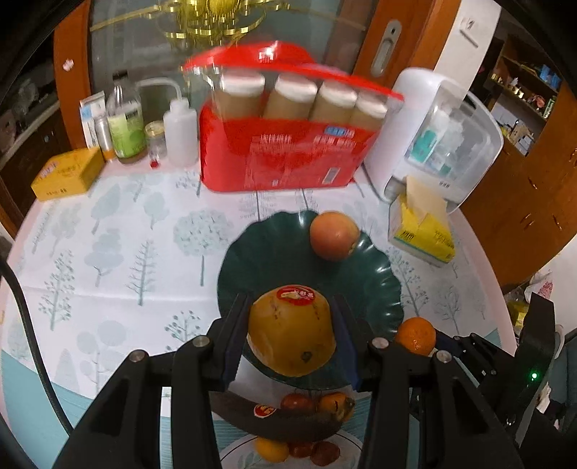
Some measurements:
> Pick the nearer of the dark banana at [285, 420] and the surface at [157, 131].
the dark banana at [285, 420]
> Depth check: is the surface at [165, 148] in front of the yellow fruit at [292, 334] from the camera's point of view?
no
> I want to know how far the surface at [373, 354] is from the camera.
approximately 7.2 cm
